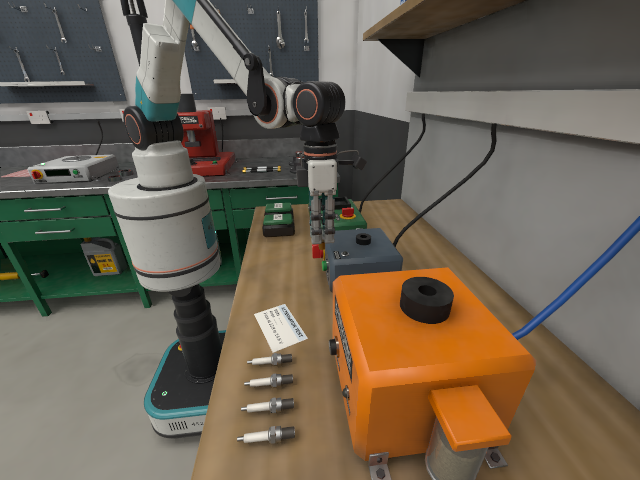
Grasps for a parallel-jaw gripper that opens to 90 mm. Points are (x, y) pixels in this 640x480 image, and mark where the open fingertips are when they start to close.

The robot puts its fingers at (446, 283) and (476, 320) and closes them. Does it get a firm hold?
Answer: No

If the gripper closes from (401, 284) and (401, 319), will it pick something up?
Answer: No

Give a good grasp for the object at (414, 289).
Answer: [[393, 296], [458, 311]]

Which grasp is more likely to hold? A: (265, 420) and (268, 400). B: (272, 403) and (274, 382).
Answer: A

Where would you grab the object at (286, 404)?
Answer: [[264, 424], [270, 396]]

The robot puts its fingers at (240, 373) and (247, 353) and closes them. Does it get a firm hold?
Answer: No

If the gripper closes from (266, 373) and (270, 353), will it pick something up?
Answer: Yes

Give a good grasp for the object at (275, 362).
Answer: [[266, 354], [278, 374]]

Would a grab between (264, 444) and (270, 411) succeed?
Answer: No

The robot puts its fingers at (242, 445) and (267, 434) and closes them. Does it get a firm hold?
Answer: No

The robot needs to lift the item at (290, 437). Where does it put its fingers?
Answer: [[264, 454], [267, 424]]

